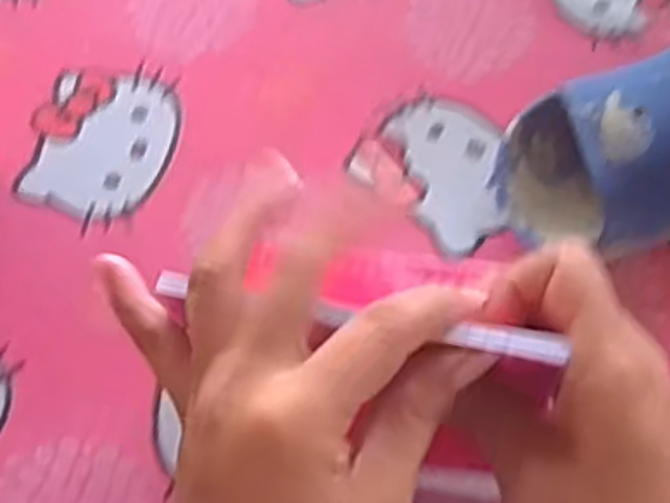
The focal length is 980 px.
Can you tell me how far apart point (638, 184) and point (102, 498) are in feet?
0.873

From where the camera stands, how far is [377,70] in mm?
499

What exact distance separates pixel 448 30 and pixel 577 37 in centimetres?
6.7

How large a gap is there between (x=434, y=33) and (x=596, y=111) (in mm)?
111

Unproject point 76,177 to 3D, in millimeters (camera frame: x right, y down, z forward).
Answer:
(-126, -37, 494)

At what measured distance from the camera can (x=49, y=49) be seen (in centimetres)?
52.4

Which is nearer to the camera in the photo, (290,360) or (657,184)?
(290,360)

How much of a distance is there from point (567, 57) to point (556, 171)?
71 mm

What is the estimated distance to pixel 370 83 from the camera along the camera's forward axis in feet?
1.628

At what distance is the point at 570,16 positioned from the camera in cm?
50.1

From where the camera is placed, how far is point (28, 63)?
0.521 meters

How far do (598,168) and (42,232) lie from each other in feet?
0.867

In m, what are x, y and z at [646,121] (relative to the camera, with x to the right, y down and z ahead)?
(0.137, -0.057, 0.419)

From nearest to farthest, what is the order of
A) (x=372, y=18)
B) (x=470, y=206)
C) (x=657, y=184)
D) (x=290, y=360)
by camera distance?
(x=290, y=360) < (x=657, y=184) < (x=470, y=206) < (x=372, y=18)

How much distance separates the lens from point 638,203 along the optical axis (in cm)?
42.1

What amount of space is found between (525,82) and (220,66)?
0.158 meters

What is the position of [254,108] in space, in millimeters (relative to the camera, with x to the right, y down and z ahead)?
(-40, -73, 497)

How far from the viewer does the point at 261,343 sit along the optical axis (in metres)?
0.292

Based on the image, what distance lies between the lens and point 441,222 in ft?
1.526

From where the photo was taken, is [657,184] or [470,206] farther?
[470,206]

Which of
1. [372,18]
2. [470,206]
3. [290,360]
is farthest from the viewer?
[372,18]

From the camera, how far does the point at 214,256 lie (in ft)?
0.997
